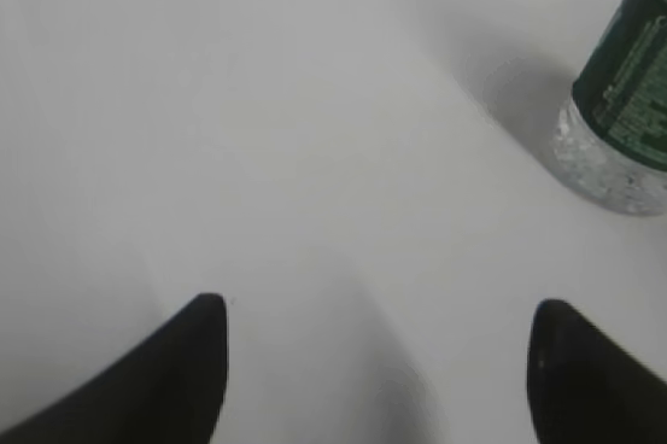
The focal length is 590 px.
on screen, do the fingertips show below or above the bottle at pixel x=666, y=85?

Below

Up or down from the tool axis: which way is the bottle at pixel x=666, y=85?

up

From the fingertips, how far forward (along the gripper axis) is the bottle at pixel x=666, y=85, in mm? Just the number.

58

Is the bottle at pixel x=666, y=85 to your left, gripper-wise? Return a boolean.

False

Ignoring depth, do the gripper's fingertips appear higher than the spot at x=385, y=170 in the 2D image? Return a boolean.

False

